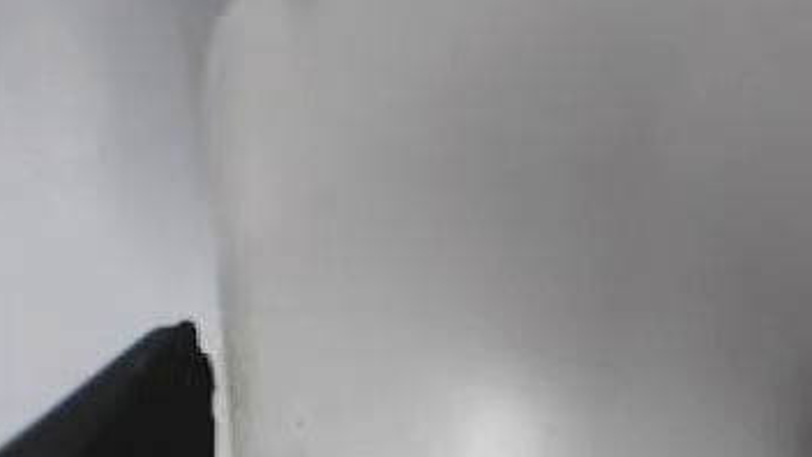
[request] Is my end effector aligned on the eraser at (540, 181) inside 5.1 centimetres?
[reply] Yes
